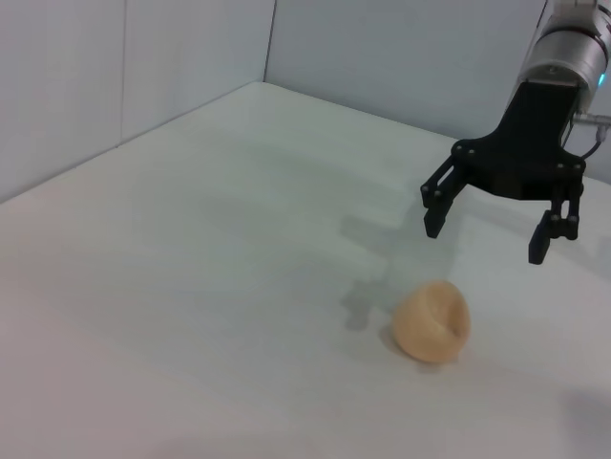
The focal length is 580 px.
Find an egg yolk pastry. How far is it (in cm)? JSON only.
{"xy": [431, 322], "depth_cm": 42.8}
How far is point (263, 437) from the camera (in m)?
0.36
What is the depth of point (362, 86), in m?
0.93
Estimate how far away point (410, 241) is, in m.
0.60
